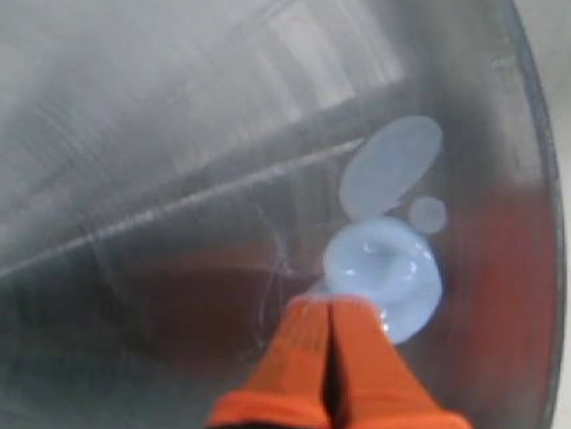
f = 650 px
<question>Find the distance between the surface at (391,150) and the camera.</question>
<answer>13.4 cm</answer>
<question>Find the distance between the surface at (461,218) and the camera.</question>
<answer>13.8 cm</answer>
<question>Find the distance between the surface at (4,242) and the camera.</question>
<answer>12.1 cm</answer>
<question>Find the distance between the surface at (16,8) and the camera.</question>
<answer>11.5 cm</answer>
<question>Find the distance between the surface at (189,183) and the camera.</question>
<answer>12.6 cm</answer>
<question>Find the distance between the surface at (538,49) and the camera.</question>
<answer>14.0 cm</answer>
